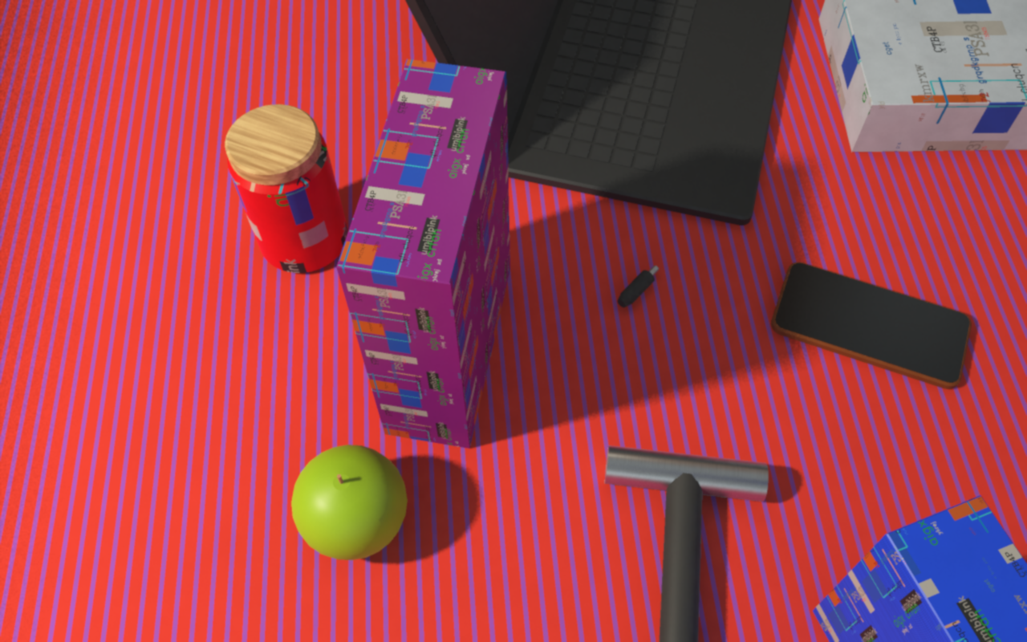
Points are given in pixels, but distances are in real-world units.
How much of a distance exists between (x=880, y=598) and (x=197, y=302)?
0.540m

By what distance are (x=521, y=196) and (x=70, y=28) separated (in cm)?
48.3

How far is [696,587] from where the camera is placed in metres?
0.634

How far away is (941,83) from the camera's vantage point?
0.813 m

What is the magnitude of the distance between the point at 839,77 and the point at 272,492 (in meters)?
0.607

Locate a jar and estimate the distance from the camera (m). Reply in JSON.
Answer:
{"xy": [287, 187], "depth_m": 0.699}

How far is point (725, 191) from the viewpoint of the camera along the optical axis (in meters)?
0.816

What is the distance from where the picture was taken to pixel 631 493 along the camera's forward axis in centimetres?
69.1

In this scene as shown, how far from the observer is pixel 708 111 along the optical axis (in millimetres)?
862

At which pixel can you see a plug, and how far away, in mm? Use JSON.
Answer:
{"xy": [637, 286], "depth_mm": 767}

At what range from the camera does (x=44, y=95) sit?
2.940 ft

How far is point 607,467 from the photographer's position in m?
0.675

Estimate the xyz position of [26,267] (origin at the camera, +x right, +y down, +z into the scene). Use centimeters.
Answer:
(-39.7, -4.4, 79.6)

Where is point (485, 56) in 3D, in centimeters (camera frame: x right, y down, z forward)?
(-2.3, -21.6, 79.6)

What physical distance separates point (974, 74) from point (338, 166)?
1.788 feet

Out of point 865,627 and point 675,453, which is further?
point 675,453

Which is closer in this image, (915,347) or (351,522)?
(351,522)

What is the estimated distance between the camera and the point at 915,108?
80.6 centimetres

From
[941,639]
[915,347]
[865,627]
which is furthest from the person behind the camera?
[915,347]
